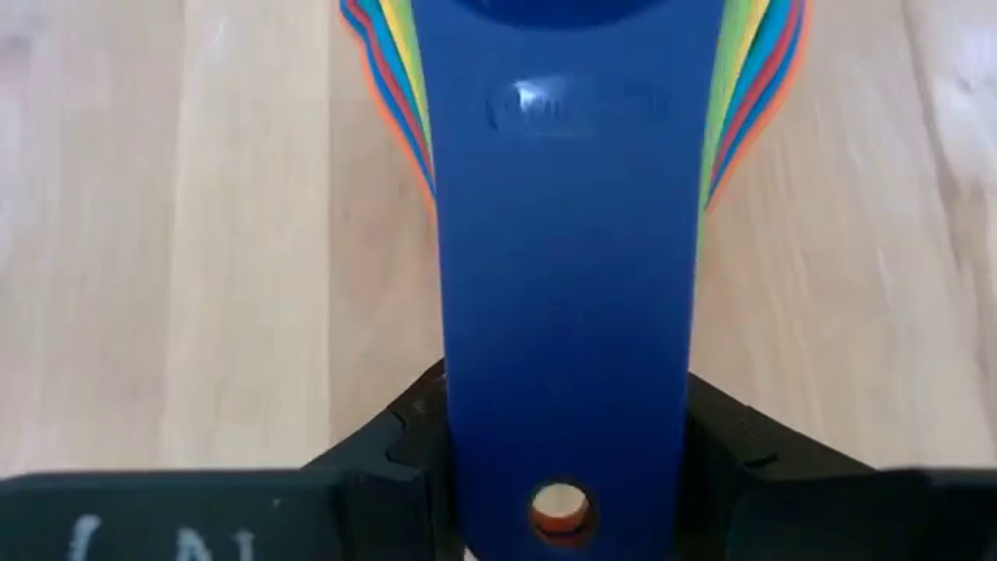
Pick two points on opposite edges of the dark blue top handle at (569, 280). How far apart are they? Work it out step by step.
Physical span ≈ 3.2 cm
Edge pixels: (443, 280), (692, 280)
Apparent span = 692 − 443 = 249 px
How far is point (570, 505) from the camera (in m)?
0.07
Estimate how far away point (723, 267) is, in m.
0.15
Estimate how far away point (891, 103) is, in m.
0.16
